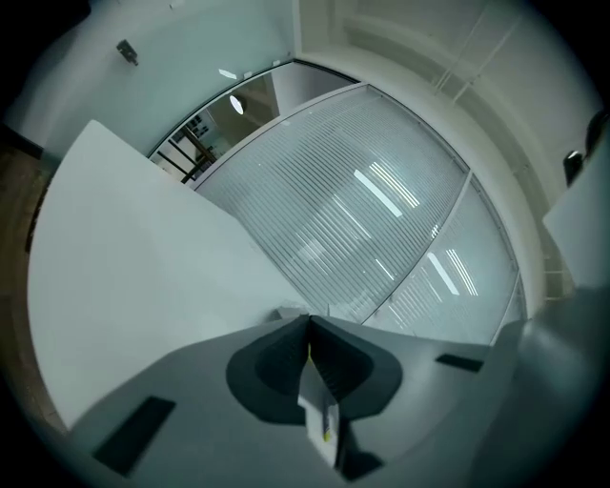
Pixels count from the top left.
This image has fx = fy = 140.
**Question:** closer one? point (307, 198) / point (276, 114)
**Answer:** point (307, 198)

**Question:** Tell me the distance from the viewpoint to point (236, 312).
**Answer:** 20.3 cm

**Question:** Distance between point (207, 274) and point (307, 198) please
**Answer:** 52.7 cm

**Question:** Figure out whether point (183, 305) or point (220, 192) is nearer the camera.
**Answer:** point (183, 305)

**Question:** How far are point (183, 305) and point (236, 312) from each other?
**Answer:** 9.0 cm

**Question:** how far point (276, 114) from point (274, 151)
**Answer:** 155.6 cm

